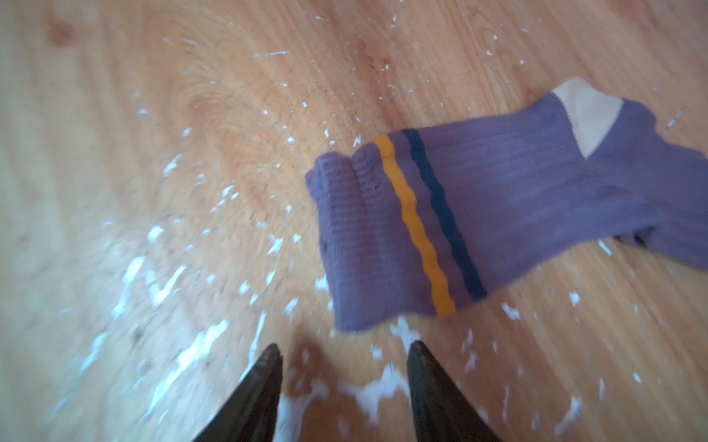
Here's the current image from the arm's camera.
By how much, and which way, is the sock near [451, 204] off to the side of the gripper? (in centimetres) right: 5.9
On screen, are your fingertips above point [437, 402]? yes
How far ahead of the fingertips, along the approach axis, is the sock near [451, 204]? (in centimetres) 6.1
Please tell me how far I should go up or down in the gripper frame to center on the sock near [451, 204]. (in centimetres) up: 3.1
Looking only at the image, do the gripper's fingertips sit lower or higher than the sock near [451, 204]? lower
